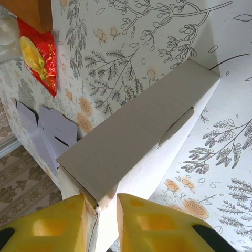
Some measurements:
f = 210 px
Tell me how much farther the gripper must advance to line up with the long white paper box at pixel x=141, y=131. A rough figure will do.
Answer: 0.03 m along the approach axis.
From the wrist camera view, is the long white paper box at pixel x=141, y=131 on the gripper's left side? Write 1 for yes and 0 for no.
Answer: 0
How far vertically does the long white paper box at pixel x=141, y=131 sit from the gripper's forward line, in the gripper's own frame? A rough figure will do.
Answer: Move 0.02 m up.
